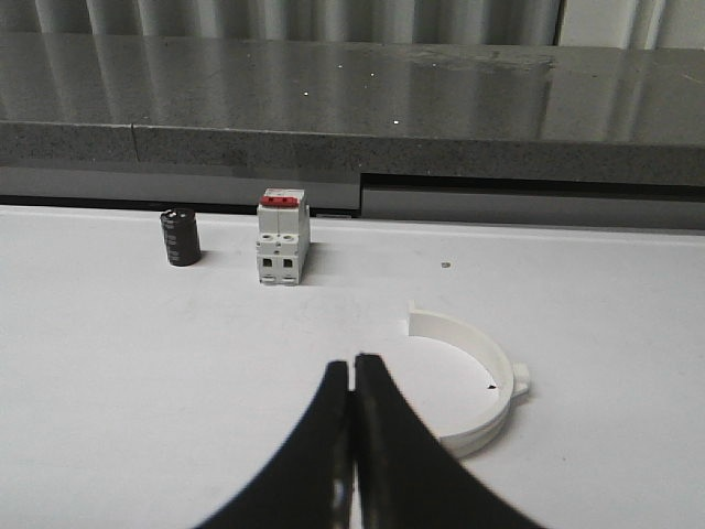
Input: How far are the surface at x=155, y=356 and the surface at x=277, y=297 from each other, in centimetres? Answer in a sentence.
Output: The surface at x=277, y=297 lies at a distance from the surface at x=155, y=356 of about 10.9 centimetres.
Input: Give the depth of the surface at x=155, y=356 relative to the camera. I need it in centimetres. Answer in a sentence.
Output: The surface at x=155, y=356 lies at roughly 39.0 centimetres from the camera.
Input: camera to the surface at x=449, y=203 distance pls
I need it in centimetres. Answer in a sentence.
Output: The camera is separated from the surface at x=449, y=203 by 57.9 centimetres.
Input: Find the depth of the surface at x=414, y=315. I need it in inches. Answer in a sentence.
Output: Looking through the camera, the surface at x=414, y=315 is about 16.0 inches away.
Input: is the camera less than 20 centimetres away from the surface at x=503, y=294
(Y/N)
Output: N
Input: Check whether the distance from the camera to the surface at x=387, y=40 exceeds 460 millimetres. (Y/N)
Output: Y
